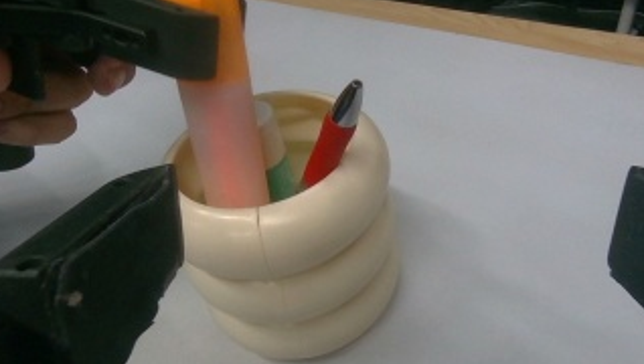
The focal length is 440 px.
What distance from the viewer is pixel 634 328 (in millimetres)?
198

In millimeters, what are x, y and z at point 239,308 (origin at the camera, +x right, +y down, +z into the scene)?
(-33, 51, 184)

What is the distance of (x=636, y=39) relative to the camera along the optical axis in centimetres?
41.0

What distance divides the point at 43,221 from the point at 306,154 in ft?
0.718

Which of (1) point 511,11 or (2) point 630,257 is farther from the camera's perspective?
(1) point 511,11

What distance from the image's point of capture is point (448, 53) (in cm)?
41.1

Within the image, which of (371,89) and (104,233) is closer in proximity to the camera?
(104,233)

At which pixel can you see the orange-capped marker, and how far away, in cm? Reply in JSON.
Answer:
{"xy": [219, 98], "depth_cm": 16.1}

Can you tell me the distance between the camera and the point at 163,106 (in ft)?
1.406

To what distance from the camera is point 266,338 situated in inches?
7.81

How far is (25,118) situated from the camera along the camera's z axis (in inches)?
8.11

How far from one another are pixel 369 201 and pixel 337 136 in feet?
0.102

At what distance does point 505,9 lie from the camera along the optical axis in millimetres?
1807

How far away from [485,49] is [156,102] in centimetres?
32.1

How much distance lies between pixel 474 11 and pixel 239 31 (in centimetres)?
185.1

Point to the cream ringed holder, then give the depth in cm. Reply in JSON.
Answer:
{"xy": [290, 239], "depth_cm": 15.8}

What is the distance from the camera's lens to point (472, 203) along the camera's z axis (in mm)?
271

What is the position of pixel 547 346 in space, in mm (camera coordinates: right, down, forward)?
(104, 76, 200)

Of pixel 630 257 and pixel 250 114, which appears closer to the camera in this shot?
pixel 630 257
